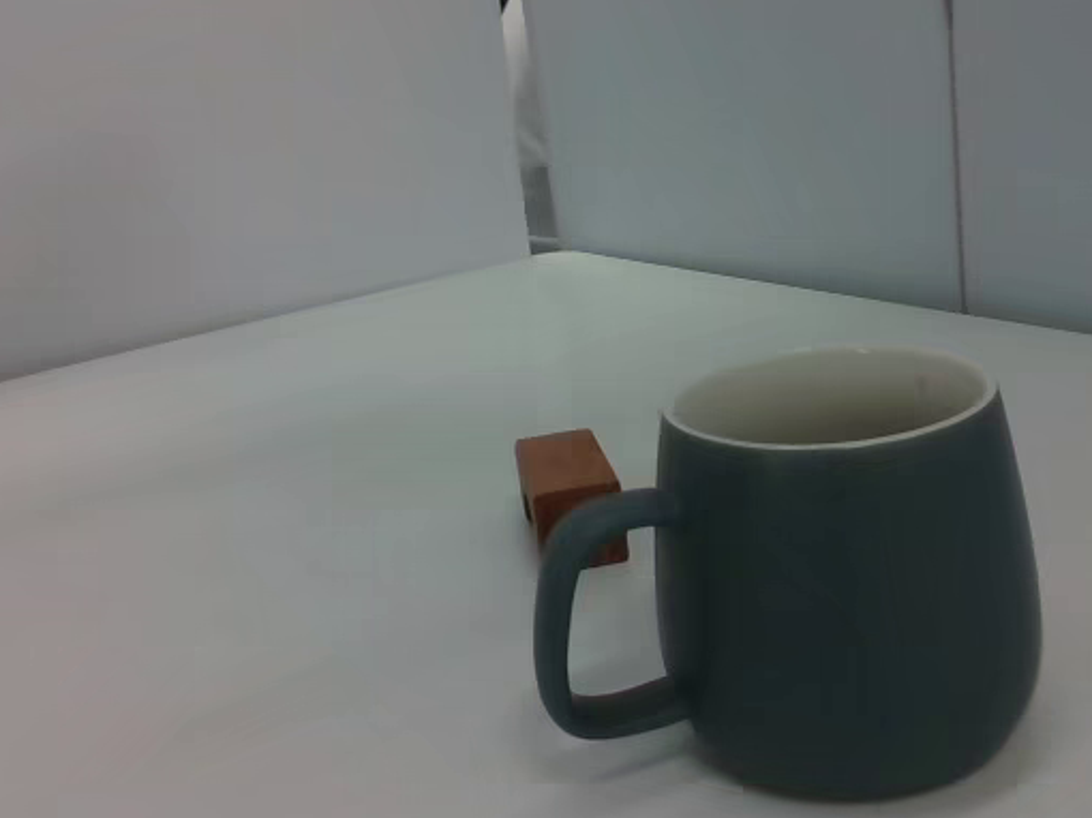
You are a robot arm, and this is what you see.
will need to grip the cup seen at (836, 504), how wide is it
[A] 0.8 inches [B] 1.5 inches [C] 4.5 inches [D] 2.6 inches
[C] 4.5 inches

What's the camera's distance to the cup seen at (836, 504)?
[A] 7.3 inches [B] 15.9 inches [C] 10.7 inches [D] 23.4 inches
[C] 10.7 inches

